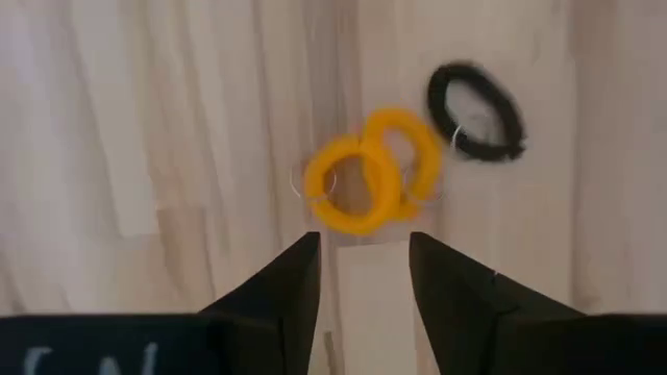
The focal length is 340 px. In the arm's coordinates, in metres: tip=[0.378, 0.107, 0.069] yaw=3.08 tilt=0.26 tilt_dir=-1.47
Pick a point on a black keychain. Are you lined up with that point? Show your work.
Black keychain: at (478, 110)
Where the gripper would land: (361, 215)
Gap right in the picture ≈ 0.062 m
Gap up in the picture ≈ 0.055 m
Picture right, in the arm's axes = (cos(yaw), sin(yaw)) = (cos(3.08), sin(3.08)) = (-0.998, 0.062)
Picture up, in the arm's axes = (-sin(yaw), cos(yaw)) = (-0.062, -0.998)
Move = gap right × picture right + gap up × picture up = 0.062 × (-0.998, 0.062) + 0.055 × (-0.062, -0.998) = (-0.065, -0.051) m
Goal = tip + move = (0.378, 0.107) + (-0.065, -0.051) = (0.313, 0.056) m
Distance to move = √((-0.065)² + (-0.051)²) = 0.083 m
Lined up (within 0.02 m)? 0.083 ≥ 0.02, so no
